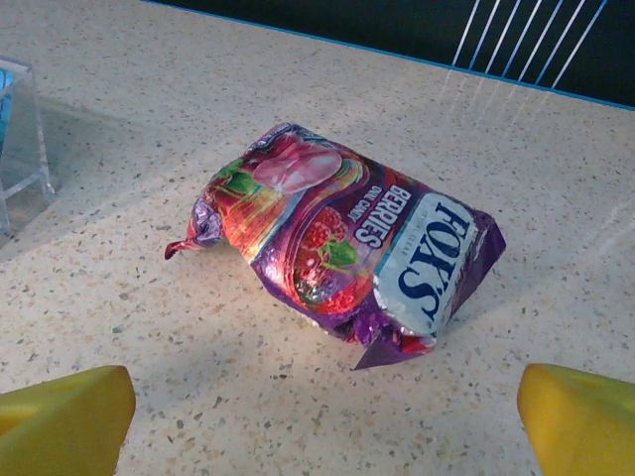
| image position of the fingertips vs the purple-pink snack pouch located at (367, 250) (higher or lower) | lower |
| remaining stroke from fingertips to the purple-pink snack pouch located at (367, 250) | 6.7 centimeters |
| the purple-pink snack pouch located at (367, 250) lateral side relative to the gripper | right |
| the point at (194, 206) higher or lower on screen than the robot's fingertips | higher |
